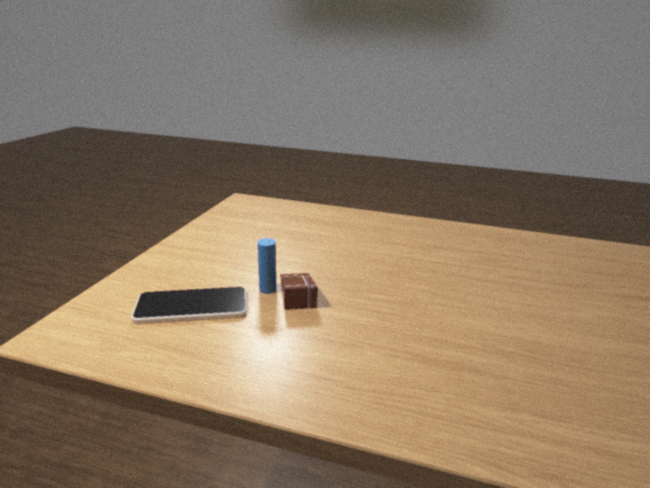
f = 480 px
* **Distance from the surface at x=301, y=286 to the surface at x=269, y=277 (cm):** 5.3
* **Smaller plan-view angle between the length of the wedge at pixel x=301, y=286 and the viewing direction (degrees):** 9
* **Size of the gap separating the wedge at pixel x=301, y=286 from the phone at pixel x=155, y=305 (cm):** 5.1
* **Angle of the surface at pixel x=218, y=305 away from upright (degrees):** 90
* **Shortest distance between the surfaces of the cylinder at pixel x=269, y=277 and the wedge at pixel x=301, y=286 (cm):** 0.7
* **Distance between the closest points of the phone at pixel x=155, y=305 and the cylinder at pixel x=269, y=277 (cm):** 1.9
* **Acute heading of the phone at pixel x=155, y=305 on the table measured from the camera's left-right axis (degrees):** 9
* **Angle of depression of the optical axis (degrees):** 25
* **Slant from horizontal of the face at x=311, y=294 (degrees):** 90
